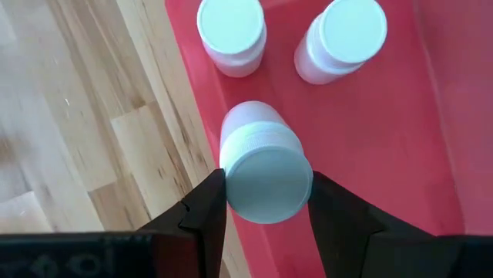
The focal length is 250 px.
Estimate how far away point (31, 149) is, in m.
0.212
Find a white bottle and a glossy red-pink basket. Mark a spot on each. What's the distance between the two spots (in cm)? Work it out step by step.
White bottle: at (343, 41), depth ≈ 13.2 cm
Glossy red-pink basket: at (393, 126), depth ≈ 20.6 cm
Gap across the image ≈ 8.1 cm
Depth gap = 20.6 - 13.2 = 7.4 cm
Straight-line distance = √(gap across the image² + depth gap²) = √(8.1² + 7.4²) = 11.0 cm
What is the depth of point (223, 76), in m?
0.204
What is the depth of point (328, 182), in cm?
9.4
